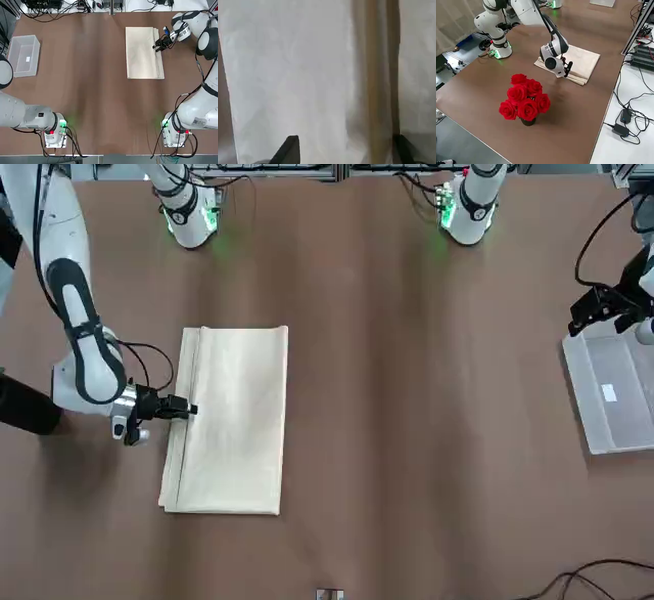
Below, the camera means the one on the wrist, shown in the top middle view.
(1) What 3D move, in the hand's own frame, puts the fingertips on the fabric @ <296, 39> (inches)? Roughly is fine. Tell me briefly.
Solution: 2 inches left, 3 inches up and 3 inches forward from the fingertips.
